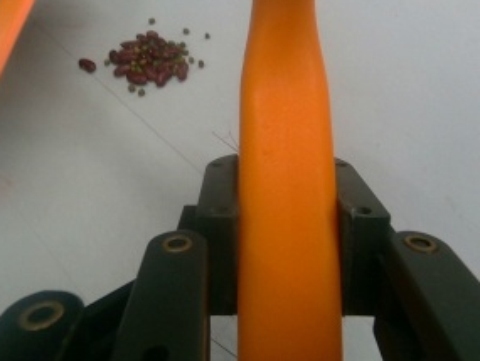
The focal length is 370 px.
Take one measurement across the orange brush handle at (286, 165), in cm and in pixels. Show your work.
True size ≈ 2.2 cm
Opposite edges: (240, 165), (332, 165)
Size in pixels = 332 - 240 = 92 px
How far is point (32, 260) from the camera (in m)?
0.20
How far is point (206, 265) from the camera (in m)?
0.07
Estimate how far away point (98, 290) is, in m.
0.19
